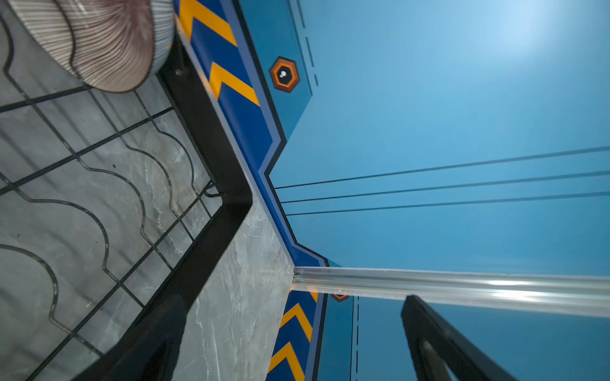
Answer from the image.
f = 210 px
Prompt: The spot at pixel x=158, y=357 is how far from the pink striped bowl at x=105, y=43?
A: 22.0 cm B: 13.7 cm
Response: A

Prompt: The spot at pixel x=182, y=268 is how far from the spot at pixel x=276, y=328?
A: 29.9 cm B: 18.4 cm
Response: A

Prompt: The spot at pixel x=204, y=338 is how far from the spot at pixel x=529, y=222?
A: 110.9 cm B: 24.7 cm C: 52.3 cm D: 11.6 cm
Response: C

